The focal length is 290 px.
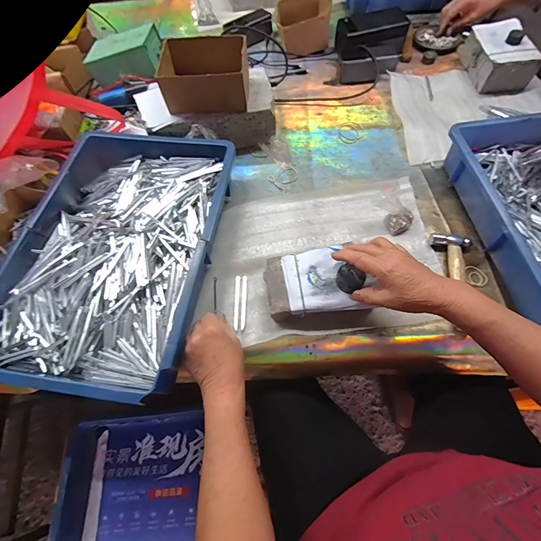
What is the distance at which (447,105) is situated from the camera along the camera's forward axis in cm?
62.2

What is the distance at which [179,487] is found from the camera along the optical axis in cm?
56.0

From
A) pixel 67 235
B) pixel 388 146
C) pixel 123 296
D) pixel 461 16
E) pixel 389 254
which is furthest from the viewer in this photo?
pixel 461 16

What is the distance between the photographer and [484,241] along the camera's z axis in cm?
47.1

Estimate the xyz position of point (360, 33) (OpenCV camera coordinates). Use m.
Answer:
(0.198, -0.521, 0.645)

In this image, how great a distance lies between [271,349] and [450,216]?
1.237 ft

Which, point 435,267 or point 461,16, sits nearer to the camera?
point 435,267

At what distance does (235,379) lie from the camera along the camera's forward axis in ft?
1.136

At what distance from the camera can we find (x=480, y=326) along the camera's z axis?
304 mm

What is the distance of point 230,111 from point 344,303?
40.4 cm

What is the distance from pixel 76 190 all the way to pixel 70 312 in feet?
0.782

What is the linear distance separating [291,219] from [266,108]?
21.8cm

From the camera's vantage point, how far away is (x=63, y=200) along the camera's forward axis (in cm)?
49.6

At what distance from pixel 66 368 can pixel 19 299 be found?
0.437 feet

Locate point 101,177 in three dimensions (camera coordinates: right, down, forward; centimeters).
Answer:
(-30.7, -16.9, 53.4)

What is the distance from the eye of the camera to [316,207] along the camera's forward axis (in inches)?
20.46

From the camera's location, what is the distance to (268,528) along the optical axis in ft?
0.910

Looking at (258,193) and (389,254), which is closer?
(389,254)

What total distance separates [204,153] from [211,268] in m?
0.215

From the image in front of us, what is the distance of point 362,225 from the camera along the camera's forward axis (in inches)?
19.74

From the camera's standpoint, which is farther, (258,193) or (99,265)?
(258,193)

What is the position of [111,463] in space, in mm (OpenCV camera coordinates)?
(-316, 385, 584)

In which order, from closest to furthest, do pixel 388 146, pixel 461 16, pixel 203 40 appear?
pixel 203 40, pixel 388 146, pixel 461 16
